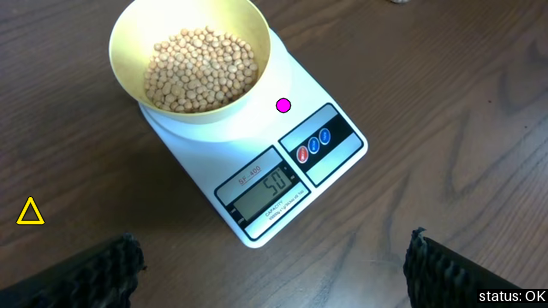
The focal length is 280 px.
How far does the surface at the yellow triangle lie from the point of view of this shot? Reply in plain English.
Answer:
The distance from the camera to the surface at the yellow triangle is 23.4 centimeters.
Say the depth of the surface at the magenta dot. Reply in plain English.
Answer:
Along the camera's viewing axis, the surface at the magenta dot is 26.4 centimeters out.
